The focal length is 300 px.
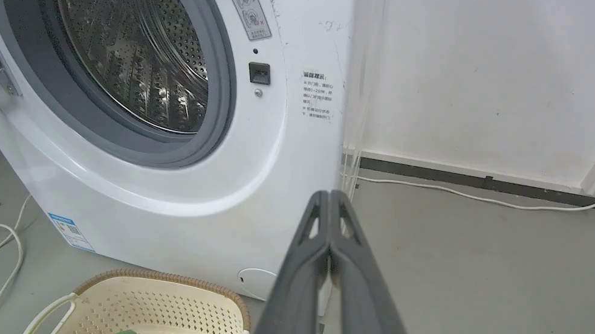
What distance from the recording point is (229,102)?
359 mm

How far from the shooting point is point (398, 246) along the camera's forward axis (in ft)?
2.349

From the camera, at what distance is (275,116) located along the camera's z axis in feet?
1.134

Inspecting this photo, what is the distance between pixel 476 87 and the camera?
2.383ft

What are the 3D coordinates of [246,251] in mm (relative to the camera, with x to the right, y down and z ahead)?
(-85, 141, 492)

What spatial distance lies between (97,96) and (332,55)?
44.3cm

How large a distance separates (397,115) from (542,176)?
1.522 ft

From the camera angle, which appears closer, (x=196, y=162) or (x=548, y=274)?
(x=196, y=162)

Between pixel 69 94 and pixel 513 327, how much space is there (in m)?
0.910

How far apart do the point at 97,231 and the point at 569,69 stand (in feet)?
3.638

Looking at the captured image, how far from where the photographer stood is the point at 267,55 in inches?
12.20

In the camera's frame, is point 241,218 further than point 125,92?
No

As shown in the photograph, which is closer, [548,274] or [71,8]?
[71,8]

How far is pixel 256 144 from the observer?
379 mm

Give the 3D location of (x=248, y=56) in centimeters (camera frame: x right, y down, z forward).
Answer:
(-5.1, -11.6, 31.8)

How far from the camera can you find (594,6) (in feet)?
1.859

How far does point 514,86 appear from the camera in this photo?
2.285 ft

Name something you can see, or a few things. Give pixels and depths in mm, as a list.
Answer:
- basket (179,309): 532 mm
